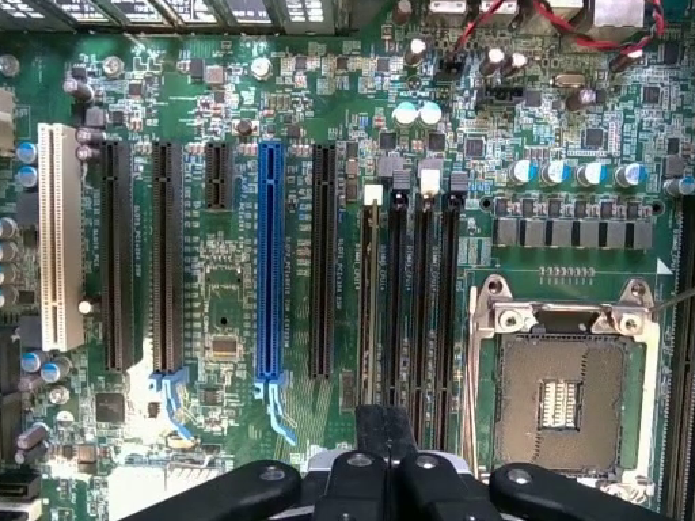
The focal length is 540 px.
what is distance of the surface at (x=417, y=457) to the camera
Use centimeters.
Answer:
12
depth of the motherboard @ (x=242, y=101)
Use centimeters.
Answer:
21
